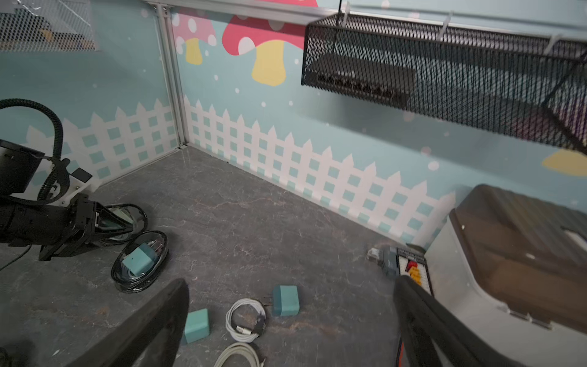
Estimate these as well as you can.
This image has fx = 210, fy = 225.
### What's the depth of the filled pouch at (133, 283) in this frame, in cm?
35.1 centimeters

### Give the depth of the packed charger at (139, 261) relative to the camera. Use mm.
378 millimeters

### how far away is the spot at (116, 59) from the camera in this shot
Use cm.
56.1 centimeters

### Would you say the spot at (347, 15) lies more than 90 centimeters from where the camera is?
no

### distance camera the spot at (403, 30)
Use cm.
35.7 centimeters

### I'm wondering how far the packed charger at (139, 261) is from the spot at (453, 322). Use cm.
46.6 centimeters

